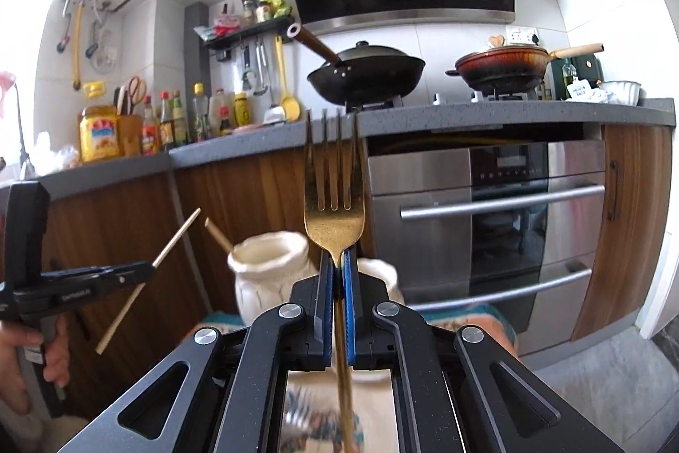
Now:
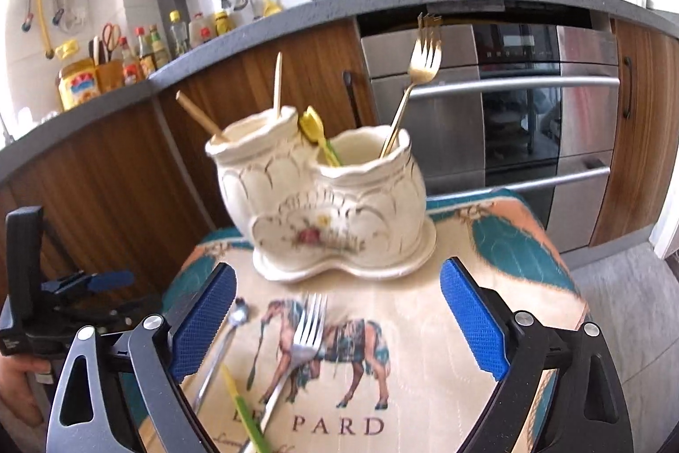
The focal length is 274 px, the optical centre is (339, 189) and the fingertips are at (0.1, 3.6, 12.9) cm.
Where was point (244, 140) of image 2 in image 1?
[264, 267]
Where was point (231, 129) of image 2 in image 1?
[249, 244]
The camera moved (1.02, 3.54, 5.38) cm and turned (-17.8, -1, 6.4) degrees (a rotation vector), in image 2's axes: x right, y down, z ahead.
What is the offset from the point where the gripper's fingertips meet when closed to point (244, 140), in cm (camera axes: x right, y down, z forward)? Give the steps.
Match in image 1: (264, 267)
Lens distortion: too large to triangulate
Estimated depth ≈ 18.1 cm
Right of the camera ≈ -6.6 cm
Down from the camera ≈ -3.5 cm
Offset = (right, down, depth) − fingertips = (-6.6, -3.5, 18.1) − (0.1, 3.6, 12.9) = (-6.7, -7.1, 5.2) cm
Would the fingertips close on that exact spot? no
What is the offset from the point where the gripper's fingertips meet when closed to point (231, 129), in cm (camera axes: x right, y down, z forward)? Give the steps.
Match in image 1: (249, 244)
Lens distortion: too large to triangulate
Estimated depth ≈ 24.0 cm
Right of the camera ≈ -10.2 cm
Down from the camera ≈ -5.7 cm
Offset = (right, down, depth) − fingertips = (-10.2, -5.7, 24.0) − (0.1, 3.6, 12.9) = (-10.3, -9.3, 11.1) cm
Would the fingertips close on that exact spot? no
